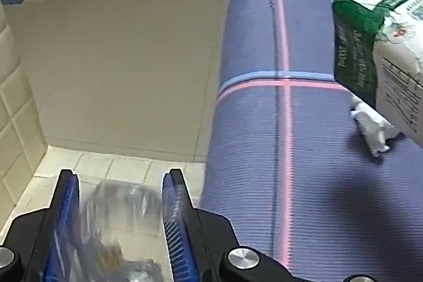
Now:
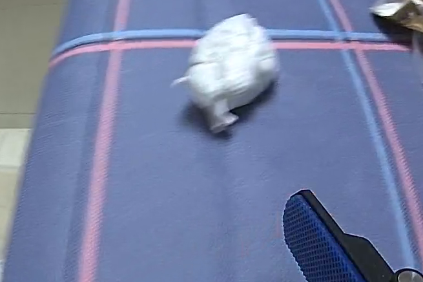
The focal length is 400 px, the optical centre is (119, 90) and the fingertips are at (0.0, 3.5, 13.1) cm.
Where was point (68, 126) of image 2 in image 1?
[255, 145]
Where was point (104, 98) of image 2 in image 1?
[282, 124]
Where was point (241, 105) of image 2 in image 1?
[390, 137]
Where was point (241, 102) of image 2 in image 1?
[391, 135]
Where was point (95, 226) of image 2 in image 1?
[290, 225]
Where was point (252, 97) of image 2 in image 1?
[396, 134]
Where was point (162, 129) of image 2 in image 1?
[330, 152]
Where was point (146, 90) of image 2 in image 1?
[313, 121]
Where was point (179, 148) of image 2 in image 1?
[345, 168]
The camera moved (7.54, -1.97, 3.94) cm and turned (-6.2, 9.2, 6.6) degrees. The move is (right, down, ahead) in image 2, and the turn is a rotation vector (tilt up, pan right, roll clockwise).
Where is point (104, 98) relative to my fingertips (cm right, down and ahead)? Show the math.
In image 1: (282, 124)
Lens distortion: too large to triangulate
Depth by eye ~ 22.2 cm
Right of the camera = (x - centre x) * depth / focal length = (104 - 119) * 22.2 / 400 = -0.8 cm
Down from the camera = (y - centre y) * depth / focal length = (98 - 90) * 22.2 / 400 = 0.4 cm
Offset = (right, down, depth) - fingertips = (-0.8, 0.4, 22.2) - (0.0, 3.5, 13.1) = (-0.8, -3.1, 9.1) cm
If I closed now, would that point be between the fingertips? no
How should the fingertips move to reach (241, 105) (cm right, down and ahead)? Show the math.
In image 1: (390, 137)
Lens distortion: too large to triangulate
Depth by eye ~ 19.7 cm
Right of the camera ~ 6.2 cm
Down from the camera ~ 0.8 cm
Offset = (right, down, depth) - fingertips = (6.2, 0.8, 19.7) - (0.0, 3.5, 13.1) = (6.2, -2.7, 6.6) cm
If I closed now, would that point be between the fingertips? no
